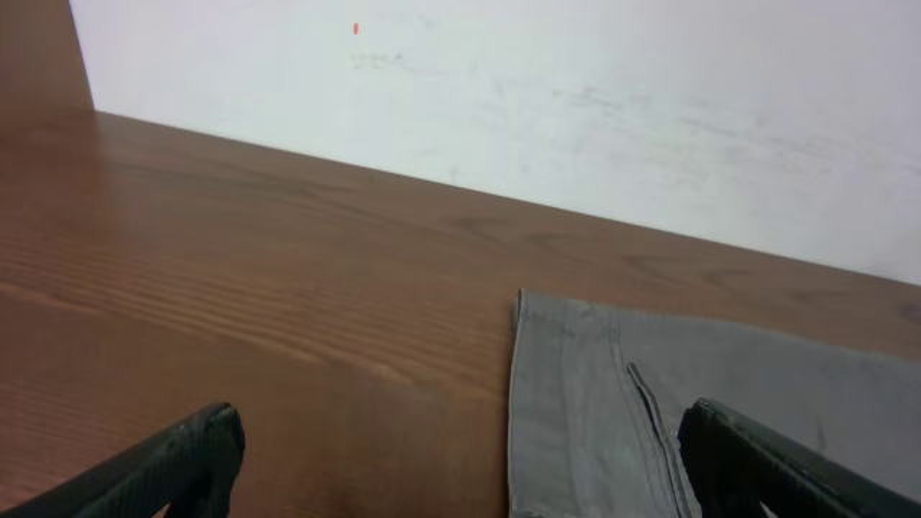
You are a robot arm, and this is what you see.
Laterally, the grey cloth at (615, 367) lies away from the gripper tips by 122mm to the right.
The approach-axis offset between the TCP and the grey cloth is 229mm.
